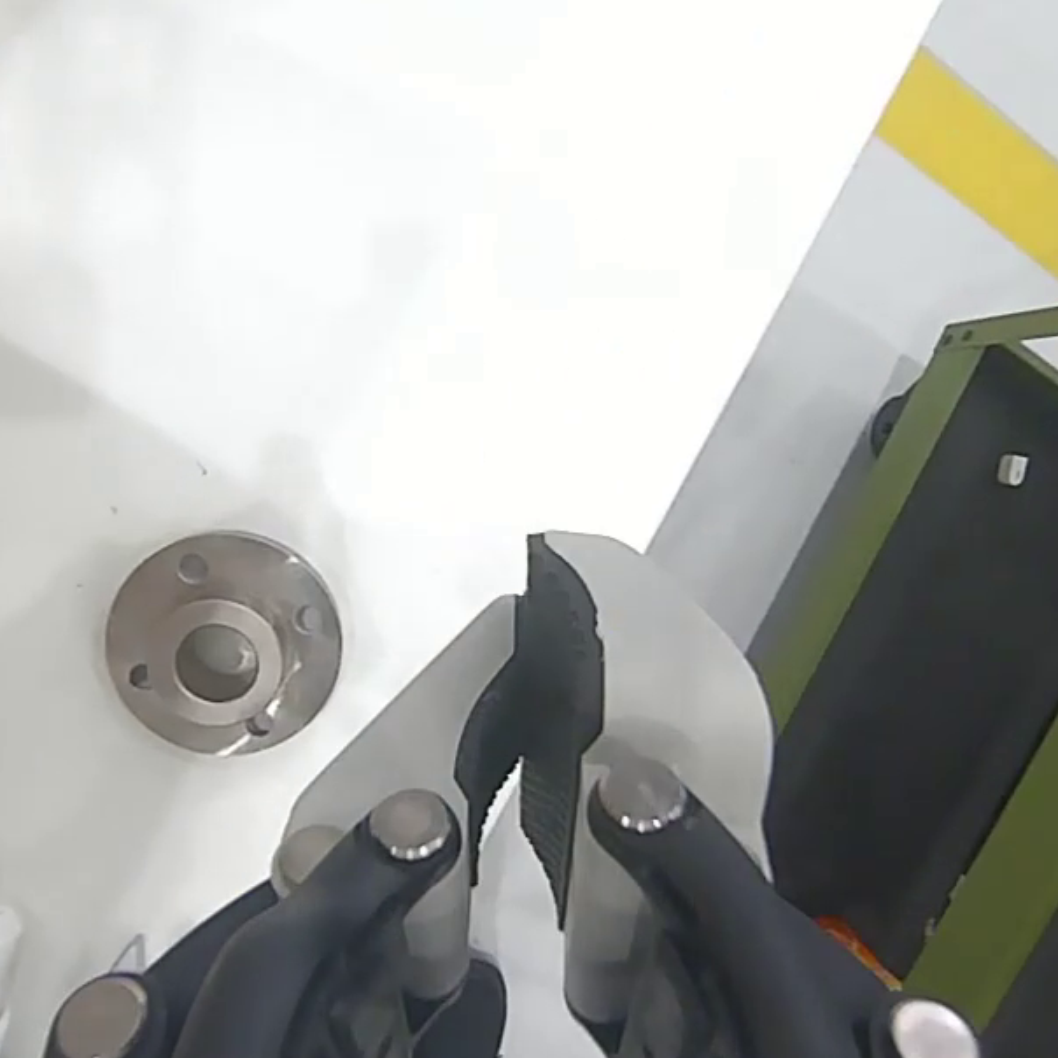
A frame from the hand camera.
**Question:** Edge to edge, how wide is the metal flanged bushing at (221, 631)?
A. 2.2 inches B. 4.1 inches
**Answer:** A.

